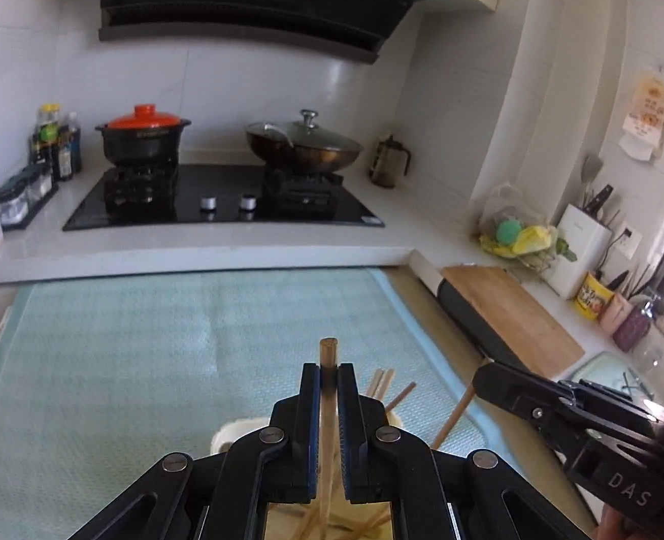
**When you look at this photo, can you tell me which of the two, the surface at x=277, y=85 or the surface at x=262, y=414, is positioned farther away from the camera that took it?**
the surface at x=277, y=85

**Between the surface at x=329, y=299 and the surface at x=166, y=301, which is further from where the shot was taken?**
the surface at x=329, y=299

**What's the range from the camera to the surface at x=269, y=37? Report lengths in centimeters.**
about 72.5 cm

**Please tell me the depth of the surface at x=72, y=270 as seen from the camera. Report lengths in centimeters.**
about 42.1 cm

